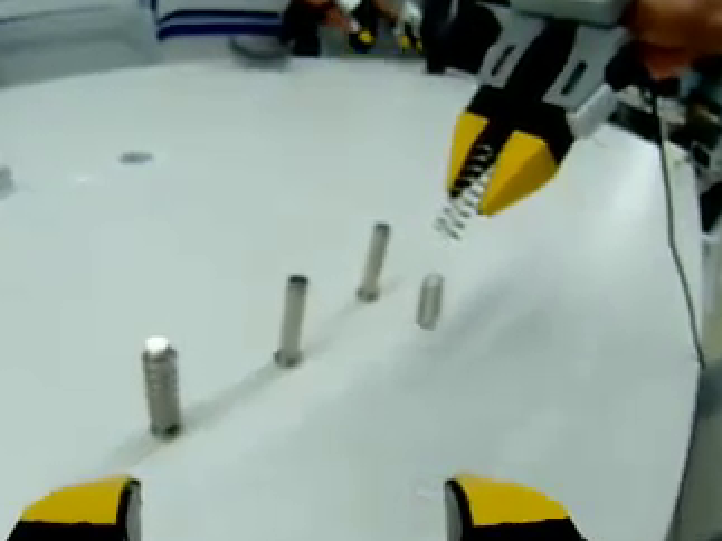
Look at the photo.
What depth would a depth sensor at the camera report for point (649,302), in millimetres? A rough figure will do.
Answer: 428 mm
Can you tell how far the sprung pin seen at (159,387) is from the camera, in millimetres? A rough figure will do.
Answer: 190 mm
How far is point (106,490) from where the picture was taken, in millimetres? A rough figure will do.
Answer: 86 mm
